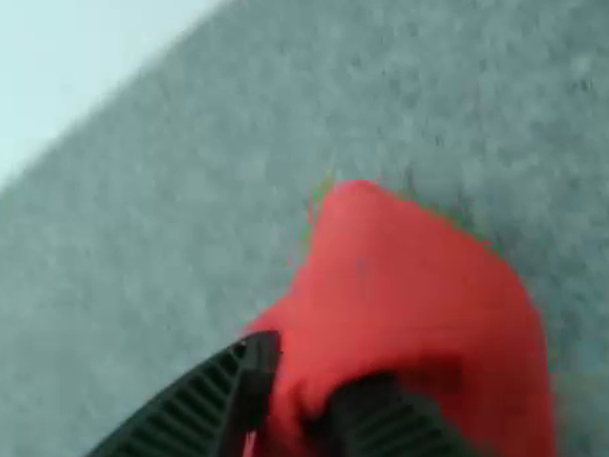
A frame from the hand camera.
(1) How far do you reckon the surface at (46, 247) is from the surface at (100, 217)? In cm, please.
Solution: 4.3 centimetres
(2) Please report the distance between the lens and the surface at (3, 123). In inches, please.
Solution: 18.1 inches
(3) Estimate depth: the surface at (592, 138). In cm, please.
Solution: 30.0 centimetres
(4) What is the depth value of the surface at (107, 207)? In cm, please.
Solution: 40.1 centimetres
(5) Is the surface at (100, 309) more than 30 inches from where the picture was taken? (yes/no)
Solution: No
